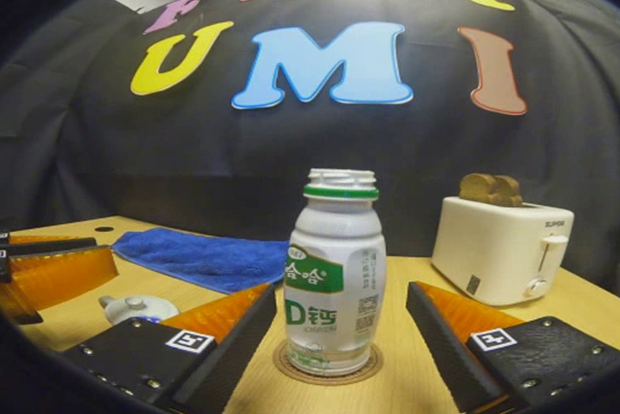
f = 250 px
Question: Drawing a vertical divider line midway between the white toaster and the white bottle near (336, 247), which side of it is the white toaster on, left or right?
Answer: right

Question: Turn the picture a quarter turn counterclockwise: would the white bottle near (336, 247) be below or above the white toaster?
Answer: below

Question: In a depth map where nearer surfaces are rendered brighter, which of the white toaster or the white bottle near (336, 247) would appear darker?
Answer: the white toaster

